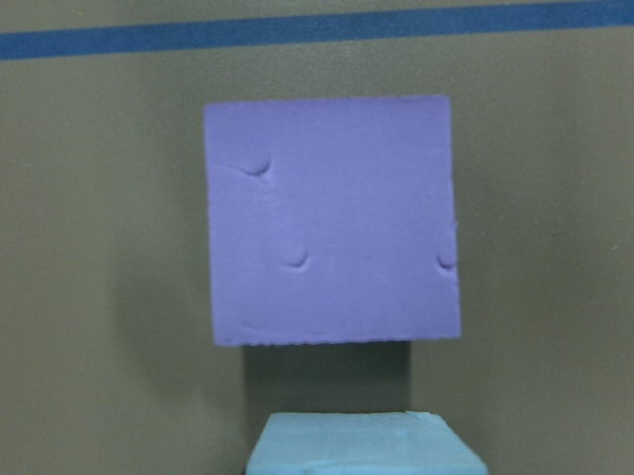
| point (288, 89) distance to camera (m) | 0.173 |
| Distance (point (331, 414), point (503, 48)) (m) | 0.151 |
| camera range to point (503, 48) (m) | 0.172 |
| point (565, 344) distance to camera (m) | 0.173 |
